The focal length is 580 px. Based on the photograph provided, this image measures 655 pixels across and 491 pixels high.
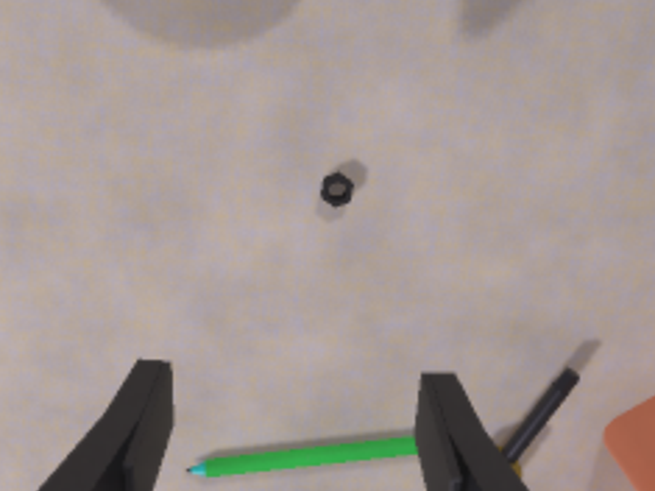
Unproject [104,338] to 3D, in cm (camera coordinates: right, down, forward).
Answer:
(-10.8, 4.3, 27.7)

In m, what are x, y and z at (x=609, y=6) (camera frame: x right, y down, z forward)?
(0.112, -0.097, 0.229)

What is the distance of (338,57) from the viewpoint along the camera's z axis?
229 millimetres

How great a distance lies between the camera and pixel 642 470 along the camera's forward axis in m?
0.292

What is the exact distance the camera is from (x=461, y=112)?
0.243 m

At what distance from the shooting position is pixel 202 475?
0.316 m

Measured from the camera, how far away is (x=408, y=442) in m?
0.308

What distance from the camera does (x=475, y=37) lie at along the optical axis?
0.755 ft

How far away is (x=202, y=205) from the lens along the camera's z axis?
252 millimetres

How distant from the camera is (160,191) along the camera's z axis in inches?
9.76
